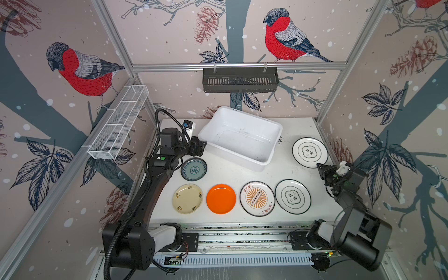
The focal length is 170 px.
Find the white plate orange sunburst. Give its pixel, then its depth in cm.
(257, 198), 86.8 cm
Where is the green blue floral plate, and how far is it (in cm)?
(193, 169), 98.5 cm
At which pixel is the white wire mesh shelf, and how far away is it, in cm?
(123, 110), 85.4 cm
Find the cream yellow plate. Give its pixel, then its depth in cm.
(187, 197), 87.6 cm
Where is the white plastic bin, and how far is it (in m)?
(247, 139), 1.128 m
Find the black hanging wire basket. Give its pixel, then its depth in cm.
(232, 80), 107.1 cm
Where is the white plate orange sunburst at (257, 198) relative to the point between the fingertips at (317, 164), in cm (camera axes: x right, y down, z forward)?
-31.6, 17.4, -0.8
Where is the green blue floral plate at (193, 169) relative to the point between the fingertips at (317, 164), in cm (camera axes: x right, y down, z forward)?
-66.4, 4.9, 10.9
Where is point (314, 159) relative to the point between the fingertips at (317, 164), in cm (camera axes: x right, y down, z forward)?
-1.0, -2.4, 1.8
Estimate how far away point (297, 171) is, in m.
0.977
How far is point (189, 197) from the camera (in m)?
0.881
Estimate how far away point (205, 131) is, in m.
0.990
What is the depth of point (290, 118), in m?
1.256
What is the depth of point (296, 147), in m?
0.936
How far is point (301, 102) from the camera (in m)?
1.163
